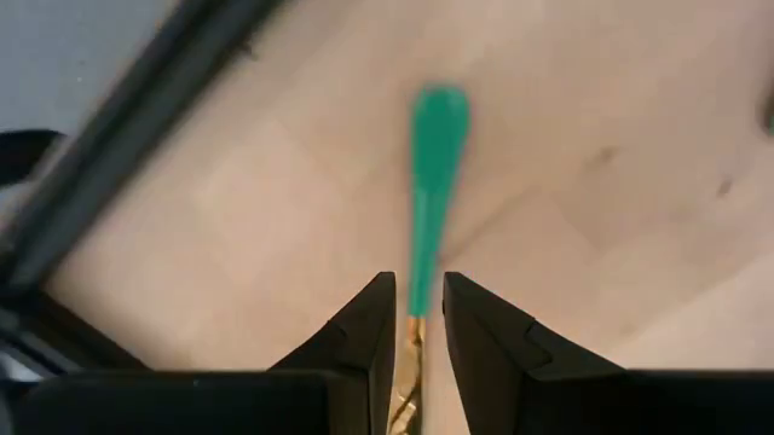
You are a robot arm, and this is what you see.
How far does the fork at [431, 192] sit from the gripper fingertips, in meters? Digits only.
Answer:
0.06
